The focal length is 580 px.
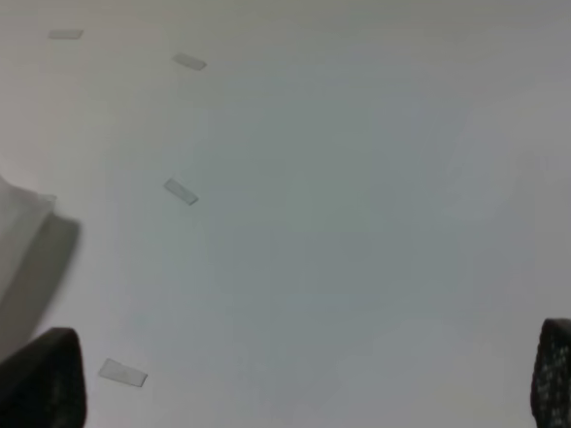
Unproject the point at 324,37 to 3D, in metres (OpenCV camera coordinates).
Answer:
(0.036, -0.161, 0.540)

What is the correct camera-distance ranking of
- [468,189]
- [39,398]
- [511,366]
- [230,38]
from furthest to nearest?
[230,38] > [468,189] > [511,366] > [39,398]

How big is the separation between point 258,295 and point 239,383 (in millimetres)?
61

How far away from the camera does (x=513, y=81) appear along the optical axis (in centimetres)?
49.4

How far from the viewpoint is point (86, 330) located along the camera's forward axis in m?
0.38

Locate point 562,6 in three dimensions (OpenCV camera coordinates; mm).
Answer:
(255, -191, 546)

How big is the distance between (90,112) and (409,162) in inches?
10.56

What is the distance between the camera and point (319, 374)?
359 millimetres

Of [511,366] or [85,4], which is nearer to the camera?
[511,366]

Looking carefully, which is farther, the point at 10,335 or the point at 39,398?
the point at 10,335

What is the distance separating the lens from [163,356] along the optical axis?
0.37 m

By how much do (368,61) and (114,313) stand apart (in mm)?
302

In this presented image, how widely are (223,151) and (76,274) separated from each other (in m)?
0.14

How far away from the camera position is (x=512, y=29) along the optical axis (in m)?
0.53

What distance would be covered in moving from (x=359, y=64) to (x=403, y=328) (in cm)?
24.9

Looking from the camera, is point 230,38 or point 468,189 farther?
point 230,38

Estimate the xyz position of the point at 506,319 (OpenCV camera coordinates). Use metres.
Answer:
(0.140, 0.067, 0.373)

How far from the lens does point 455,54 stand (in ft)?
1.70

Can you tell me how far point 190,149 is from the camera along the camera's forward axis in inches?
18.49

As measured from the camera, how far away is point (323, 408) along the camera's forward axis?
0.35 metres

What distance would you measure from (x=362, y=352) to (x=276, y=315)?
6.0 centimetres

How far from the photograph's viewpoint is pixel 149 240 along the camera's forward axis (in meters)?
0.42

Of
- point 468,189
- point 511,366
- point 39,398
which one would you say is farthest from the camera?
point 468,189
